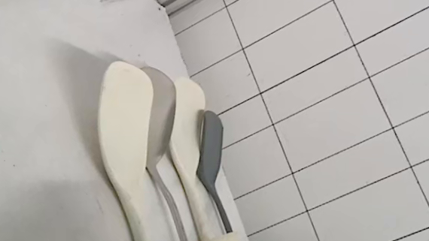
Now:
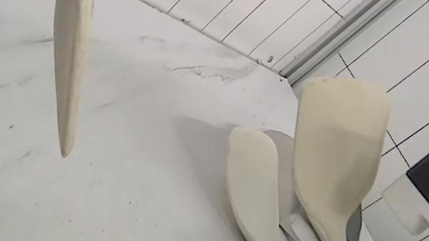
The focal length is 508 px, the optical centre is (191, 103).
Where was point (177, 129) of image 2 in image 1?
[49, 54]
